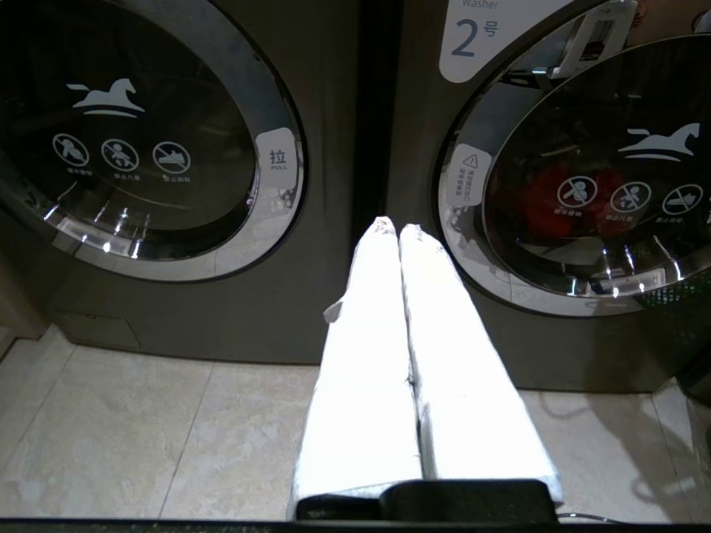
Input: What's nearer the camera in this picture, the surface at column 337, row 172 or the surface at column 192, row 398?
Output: Of the two, the surface at column 337, row 172 and the surface at column 192, row 398, the one nearest the camera is the surface at column 337, row 172.
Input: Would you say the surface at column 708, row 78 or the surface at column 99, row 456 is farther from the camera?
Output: From the camera's viewpoint, the farther of the surface at column 708, row 78 and the surface at column 99, row 456 is the surface at column 99, row 456.
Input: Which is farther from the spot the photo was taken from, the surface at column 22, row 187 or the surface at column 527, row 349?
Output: Of the surface at column 22, row 187 and the surface at column 527, row 349, the one farther from the camera is the surface at column 527, row 349.
